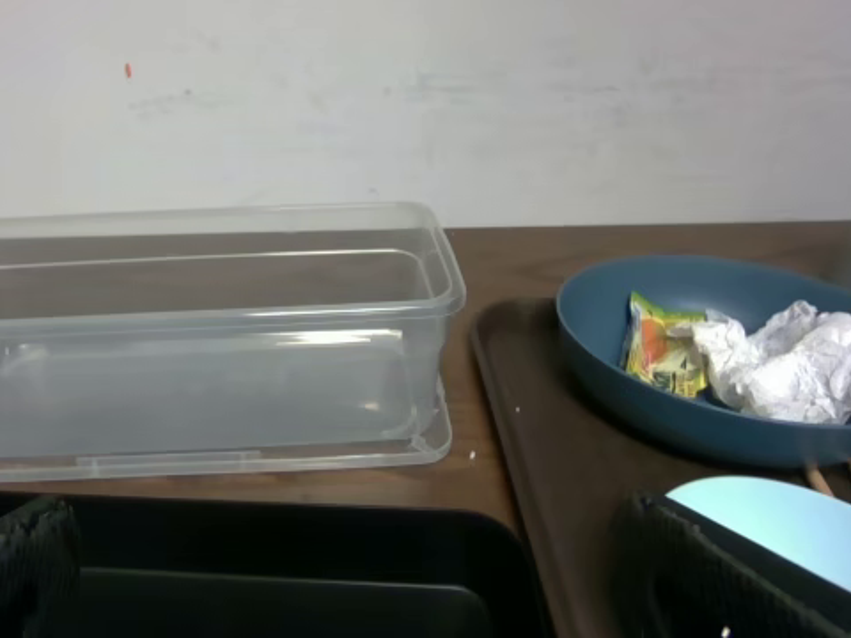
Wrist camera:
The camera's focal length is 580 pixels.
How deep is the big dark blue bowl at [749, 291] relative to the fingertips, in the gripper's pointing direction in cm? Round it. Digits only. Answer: 30
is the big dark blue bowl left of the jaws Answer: No.
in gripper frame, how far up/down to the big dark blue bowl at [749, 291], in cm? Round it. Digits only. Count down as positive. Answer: 9
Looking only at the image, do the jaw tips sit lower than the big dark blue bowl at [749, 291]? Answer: Yes.
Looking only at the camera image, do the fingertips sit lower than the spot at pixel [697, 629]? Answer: No.
